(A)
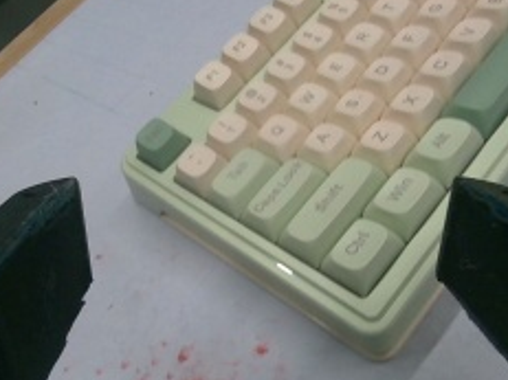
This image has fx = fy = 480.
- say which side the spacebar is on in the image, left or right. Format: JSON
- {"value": "right"}
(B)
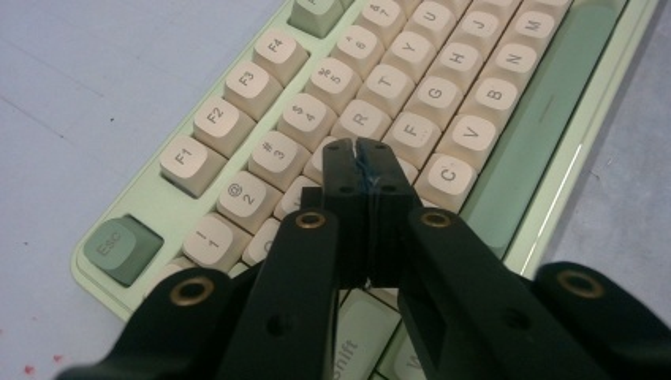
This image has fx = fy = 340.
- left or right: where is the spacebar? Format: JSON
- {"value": "right"}
